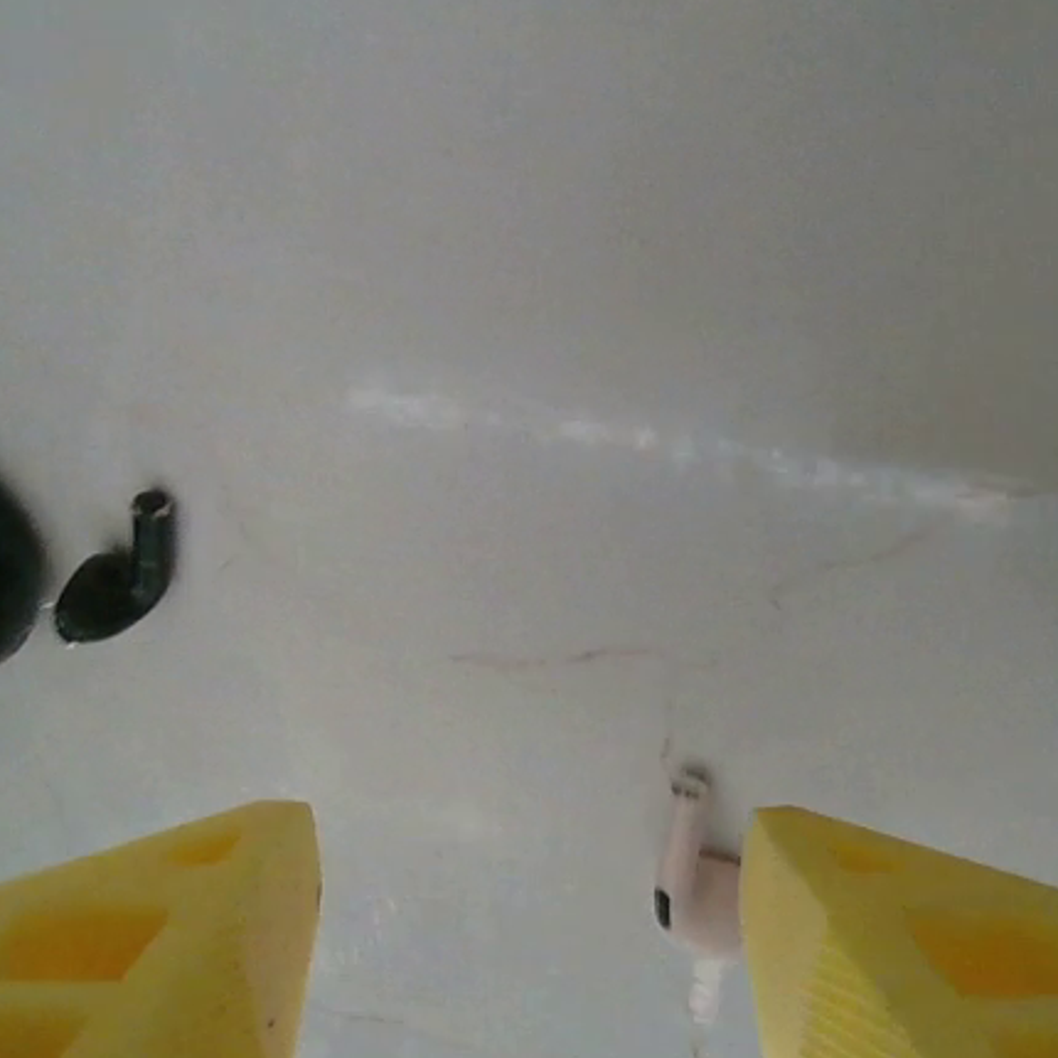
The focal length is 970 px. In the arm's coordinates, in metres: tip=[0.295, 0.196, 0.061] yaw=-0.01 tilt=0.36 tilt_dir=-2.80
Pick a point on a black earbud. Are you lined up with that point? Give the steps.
Black earbud: pixel (114, 586)
Where the gripper would land: (648, 566)
Gap right in the image ≈ -0.090 m
Gap up in the image ≈ -0.023 m
Image right, in the arm's axes = (cos(yaw), sin(yaw)) = (cos(-0.01), sin(-0.01)) = (1.000, -0.010)
Image up, in the arm's axes = (-sin(yaw), cos(yaw)) = (0.010, 1.000)
Move = gap right * image right + gap up * image up = -0.090 * (1.000, -0.010) + (-0.023) * (0.010, 1.000) = (-0.090, -0.022) m
New position = tip + move = (0.295, 0.196) + (-0.090, -0.022) = (0.205, 0.174) m
Length of the move = sqrt((-0.090)^2 + (-0.022)^2) = 0.093 m
Lined up (within 0.02 m)? 0.093 >= 0.02, so no
